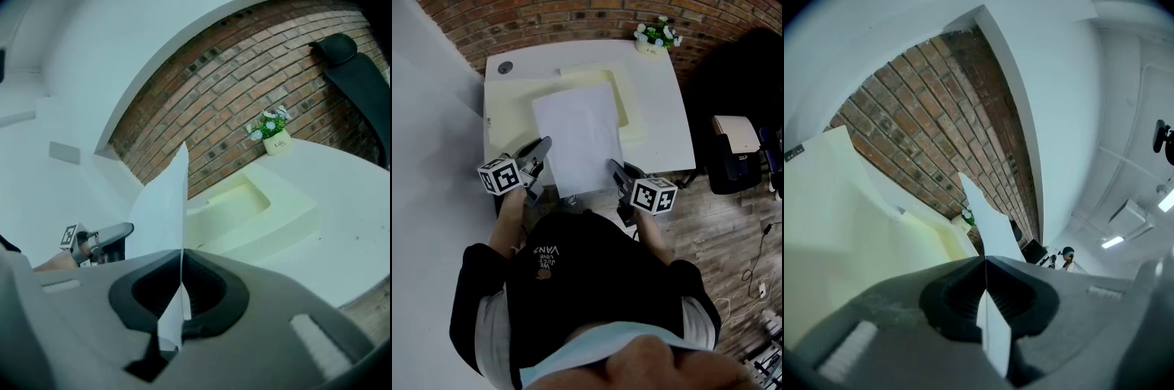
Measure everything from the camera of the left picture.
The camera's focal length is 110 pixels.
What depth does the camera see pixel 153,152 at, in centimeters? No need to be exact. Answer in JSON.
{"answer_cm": 64}

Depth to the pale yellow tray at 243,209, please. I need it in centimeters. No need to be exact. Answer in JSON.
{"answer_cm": 33}

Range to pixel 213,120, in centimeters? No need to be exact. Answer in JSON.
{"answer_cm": 50}

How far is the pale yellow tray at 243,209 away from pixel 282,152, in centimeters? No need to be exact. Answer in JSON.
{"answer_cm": 32}

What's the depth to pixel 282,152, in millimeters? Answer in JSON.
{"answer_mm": 407}

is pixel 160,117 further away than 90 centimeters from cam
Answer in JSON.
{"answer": false}

